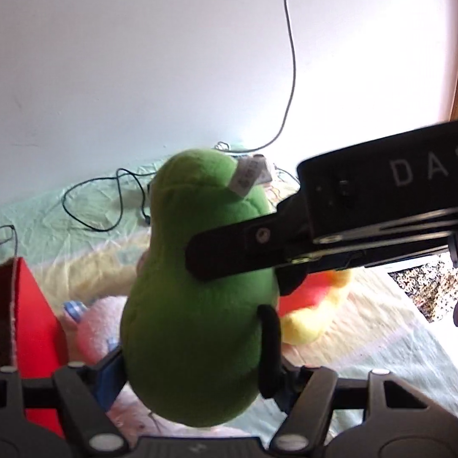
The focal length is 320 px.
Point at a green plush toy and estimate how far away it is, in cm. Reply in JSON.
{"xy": [191, 335], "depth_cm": 11.7}
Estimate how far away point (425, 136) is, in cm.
4.9
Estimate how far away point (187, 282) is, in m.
0.117
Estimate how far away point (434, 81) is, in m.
0.708
